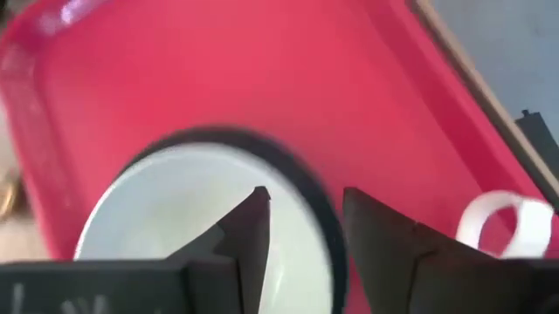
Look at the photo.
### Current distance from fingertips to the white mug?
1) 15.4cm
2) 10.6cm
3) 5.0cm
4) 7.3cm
2) 10.6cm

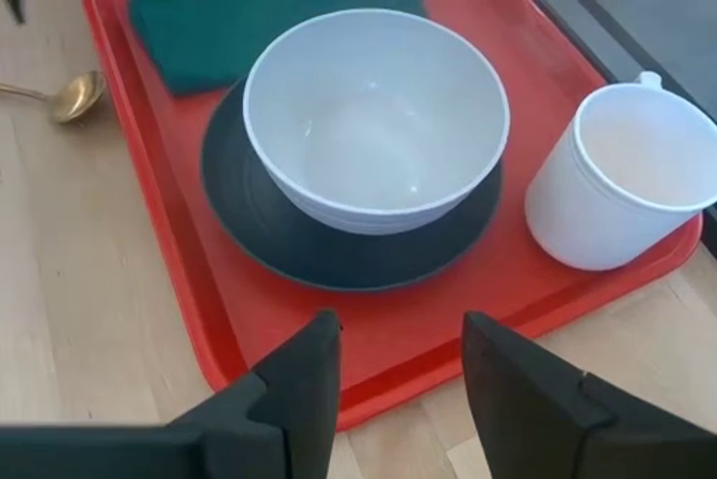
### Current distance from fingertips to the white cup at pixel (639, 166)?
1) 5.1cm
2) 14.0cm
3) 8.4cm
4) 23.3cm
4) 23.3cm

